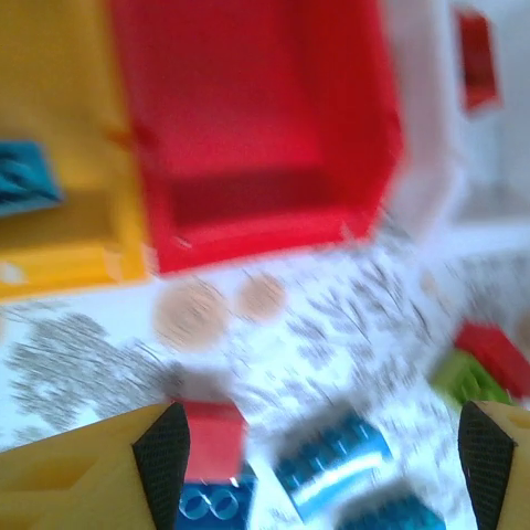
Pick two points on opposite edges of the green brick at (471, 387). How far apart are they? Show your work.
True size: about 3.1 cm
Endpoints: (454, 405), (486, 373)
Size in pixels = sqrt((486 - 454)^2 + (405 - 373)^2) = 45 px
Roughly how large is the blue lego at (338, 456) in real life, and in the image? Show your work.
True size: about 6.0 cm
Endpoints: (289, 494), (374, 430)
Size in pixels = sqrt((374 - 289)^2 + (494 - 430)^2) = 106 px
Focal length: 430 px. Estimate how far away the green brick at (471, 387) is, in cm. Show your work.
Depth = focal length * true size / size in pixels = 430 * 3.1 / 45 = 29.6 cm
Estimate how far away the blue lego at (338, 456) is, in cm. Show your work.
Depth = focal length * true size / size in pixels = 430 * 6.0 / 106 = 24.3 cm
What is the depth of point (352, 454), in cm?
24.5
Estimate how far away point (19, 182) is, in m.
0.196
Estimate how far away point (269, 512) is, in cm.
25.9
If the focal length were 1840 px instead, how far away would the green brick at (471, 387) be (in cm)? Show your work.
Depth = focal length * true size / size in pixels = 1840 * 3.1 / 45 = 126.8 cm
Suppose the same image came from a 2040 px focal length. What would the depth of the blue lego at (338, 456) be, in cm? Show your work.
Depth = focal length * true size / size in pixels = 2040 * 6.0 / 106 = 115.5 cm
